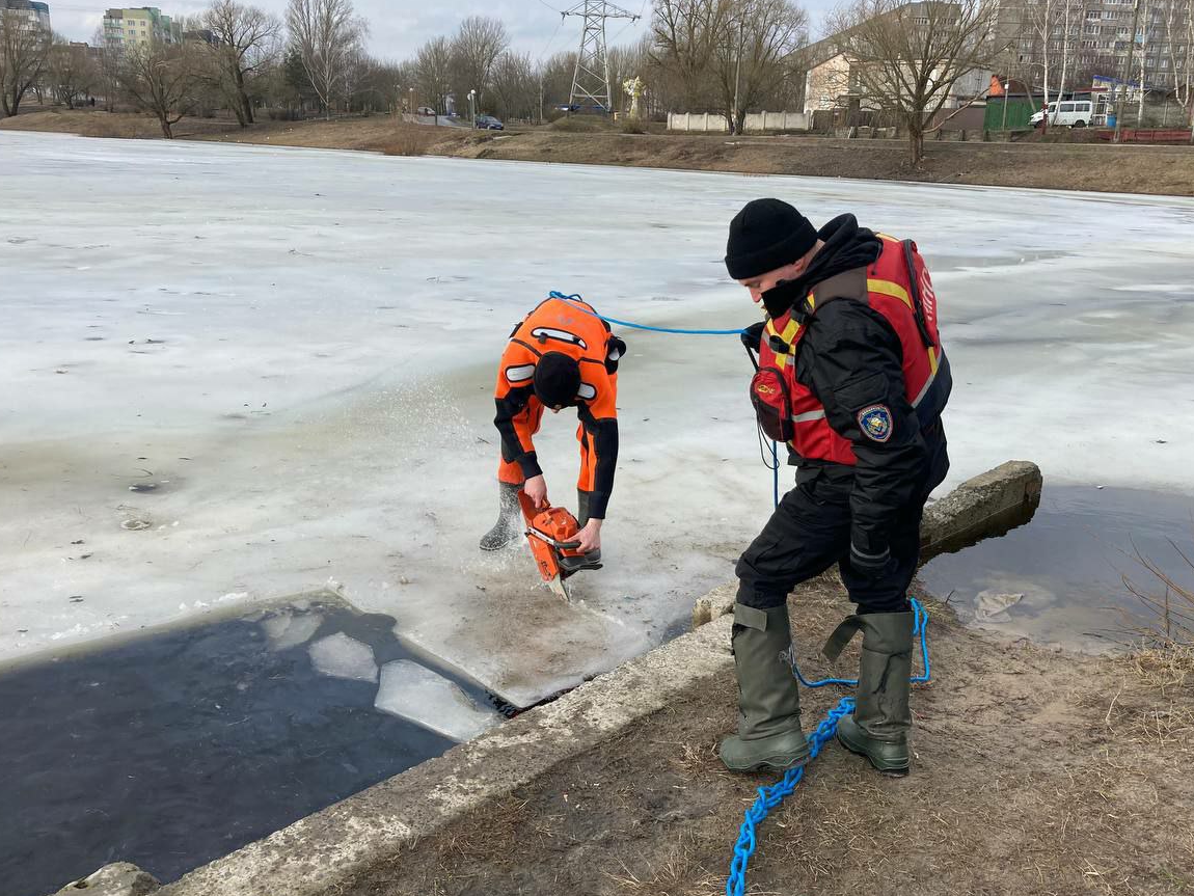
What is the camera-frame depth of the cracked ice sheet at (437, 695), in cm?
314.5
